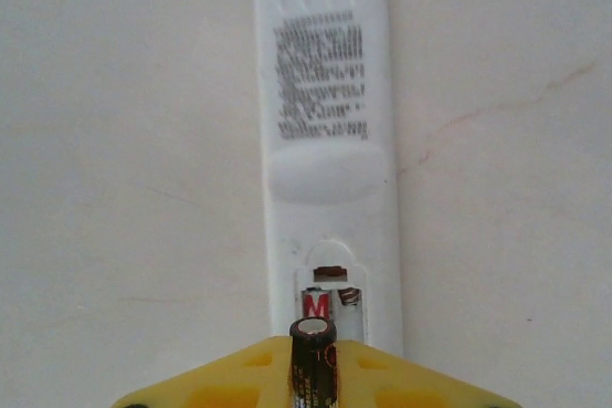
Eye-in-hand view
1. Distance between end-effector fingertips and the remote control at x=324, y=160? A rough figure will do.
roughly 8 cm
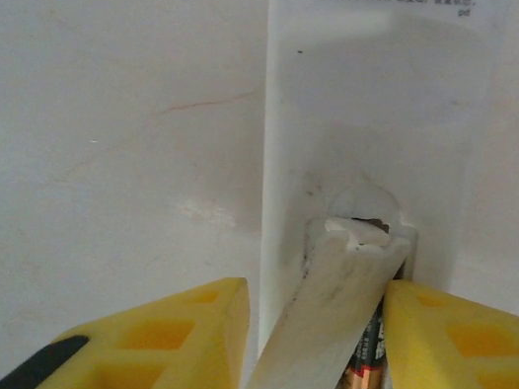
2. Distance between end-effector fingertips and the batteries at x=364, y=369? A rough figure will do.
roughly 2 cm
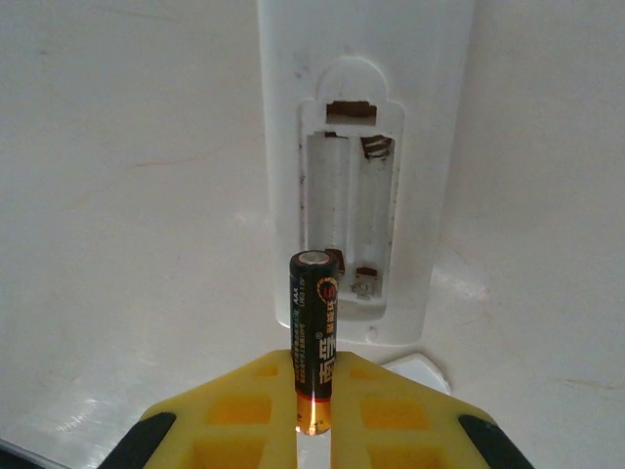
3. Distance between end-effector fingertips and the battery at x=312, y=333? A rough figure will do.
roughly 2 cm
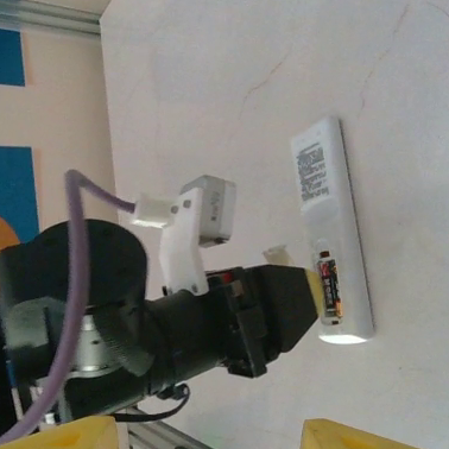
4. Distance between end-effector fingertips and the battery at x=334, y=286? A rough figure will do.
roughly 30 cm
